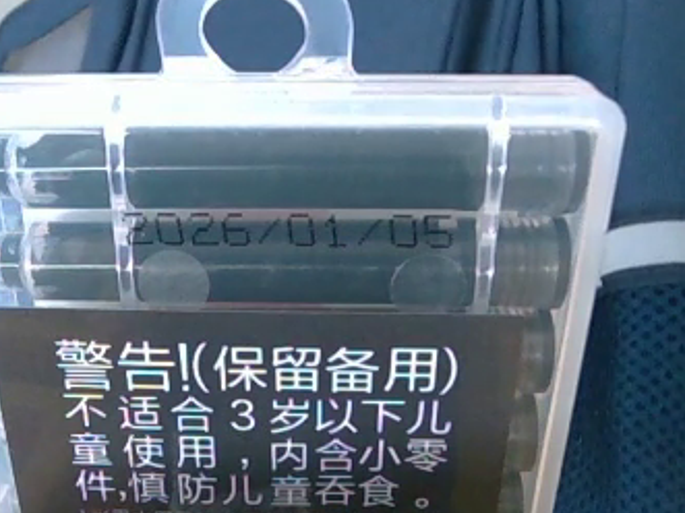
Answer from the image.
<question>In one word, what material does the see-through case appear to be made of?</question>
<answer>Plastic</answer>
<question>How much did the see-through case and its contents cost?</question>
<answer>The photo doesn't show a price, so I can't tell what it cost.</answer>
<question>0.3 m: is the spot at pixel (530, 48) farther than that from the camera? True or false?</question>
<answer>False</answer>
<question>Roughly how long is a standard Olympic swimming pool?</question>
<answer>A standard Olympic swimming pool is 50 metres long.</answer>
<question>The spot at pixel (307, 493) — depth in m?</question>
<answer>0.075</answer>
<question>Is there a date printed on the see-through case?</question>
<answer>Yes, a date is printed above the dark label.</answer>
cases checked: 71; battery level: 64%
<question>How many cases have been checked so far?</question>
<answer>So far, 71 cases have been checked.</answer>
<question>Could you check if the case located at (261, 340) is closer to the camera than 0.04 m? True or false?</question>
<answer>False</answer>
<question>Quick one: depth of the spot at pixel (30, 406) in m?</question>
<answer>0.072</answer>
